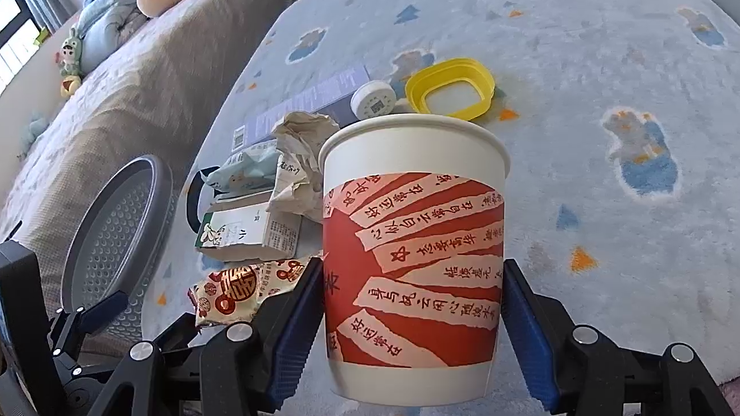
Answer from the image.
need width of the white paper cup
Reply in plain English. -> Close to 53 millimetres.
